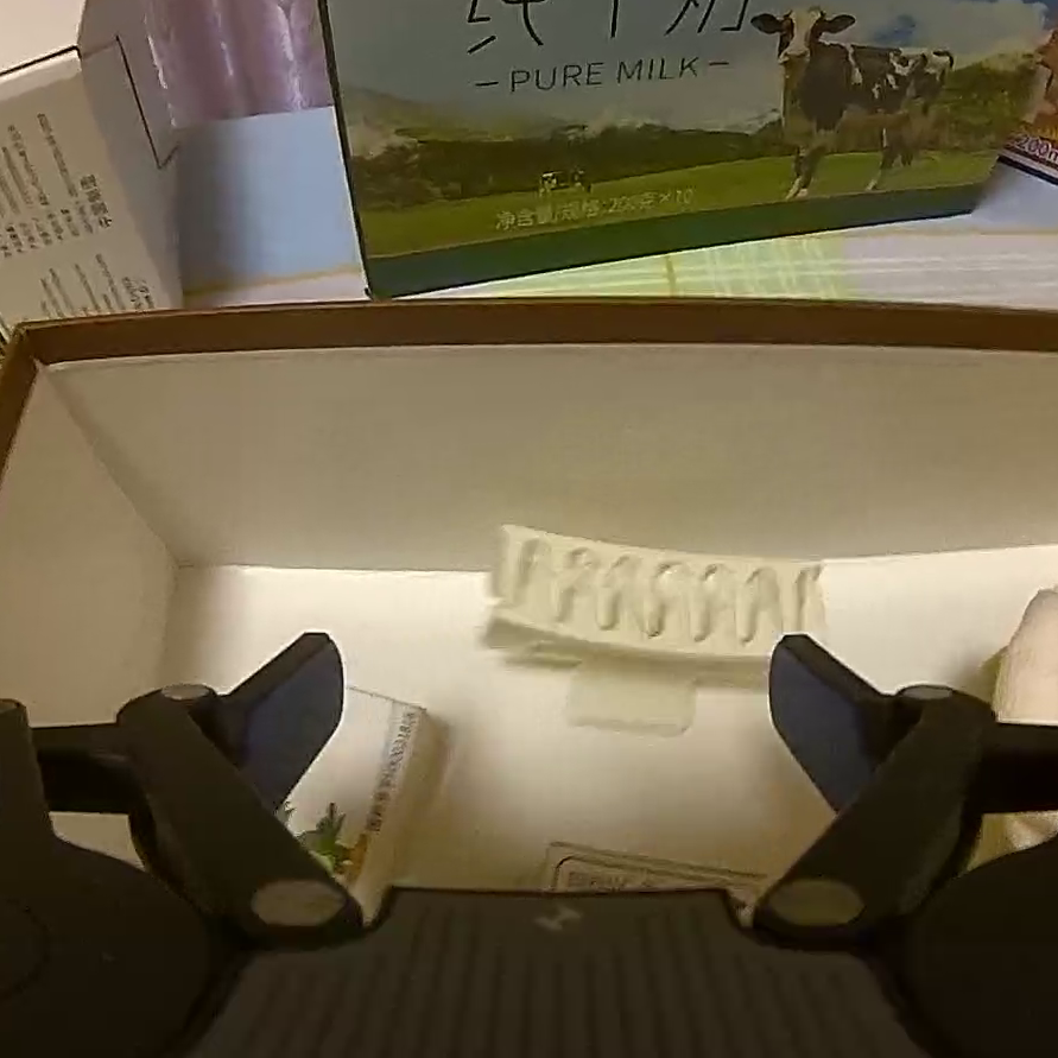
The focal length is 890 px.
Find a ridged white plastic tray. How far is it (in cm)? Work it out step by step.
Location: (654, 608)
Endpoints: (491, 582), (824, 622)
Size in the image = sqrt((824 - 491)**2 + (622 - 582)**2) = 335 px
Physical size ~ 8.5 cm
Depth = focal length * physical size / size in the image = 890 * 8.5 / 335 = 22.6 cm
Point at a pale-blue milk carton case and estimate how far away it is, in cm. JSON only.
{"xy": [690, 38], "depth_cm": 26.2}
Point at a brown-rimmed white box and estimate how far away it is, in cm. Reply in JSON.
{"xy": [654, 329], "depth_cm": 18.0}
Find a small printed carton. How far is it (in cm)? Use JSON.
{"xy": [387, 774], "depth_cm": 20.8}
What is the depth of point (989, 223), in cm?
37.2
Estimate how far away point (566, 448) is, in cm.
21.2
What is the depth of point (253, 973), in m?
0.051
